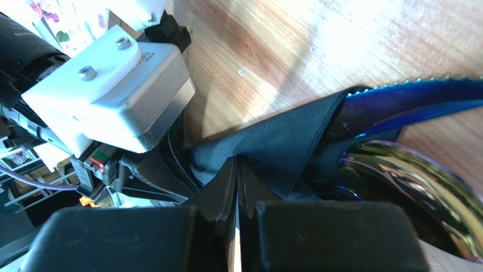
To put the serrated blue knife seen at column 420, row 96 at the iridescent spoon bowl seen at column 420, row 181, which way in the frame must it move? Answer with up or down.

Down

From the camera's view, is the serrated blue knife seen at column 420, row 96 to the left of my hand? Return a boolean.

False

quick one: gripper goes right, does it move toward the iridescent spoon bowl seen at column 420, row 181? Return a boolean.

True

